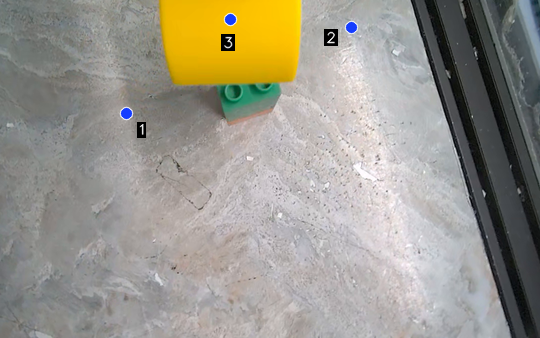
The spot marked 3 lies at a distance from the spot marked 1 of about 25.8 cm.
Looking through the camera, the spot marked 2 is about 31.4 cm away.
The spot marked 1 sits 29.9 cm from the camera.
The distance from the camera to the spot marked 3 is 7.4 cm.
